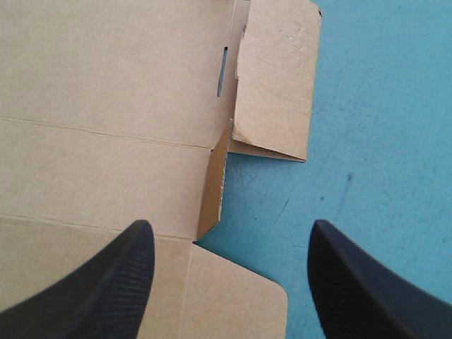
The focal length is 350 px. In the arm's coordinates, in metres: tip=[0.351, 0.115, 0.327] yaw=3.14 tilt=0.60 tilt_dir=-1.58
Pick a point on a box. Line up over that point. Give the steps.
Box: pixel (121, 95)
Going straight down, the gripper lands at: (222, 239)
Error right in the picture: about -0.115 m
Error up in the picture: about 0.152 m
Picture right, in the arm's axes = (cos(yaw), sin(yaw)) = (cos(3.14), sin(3.14)) = (-1.000, 0.002)
Picture up, in the arm's axes = (-sin(yaw), cos(yaw)) = (-0.002, -1.000)
Move = error right * picture right + error up * picture up = -0.115 * (-1.000, 0.002) + 0.152 * (-0.002, -1.000) = (0.115, -0.152) m
New position = tip + move = (0.351, 0.115) + (0.115, -0.152) = (0.466, -0.037) m
Distance to move = sqrt(0.115^2 + (-0.152)^2) = 0.191 m
Lined up before moving (within 0.02 m)? 0.191 >= 0.02, so no
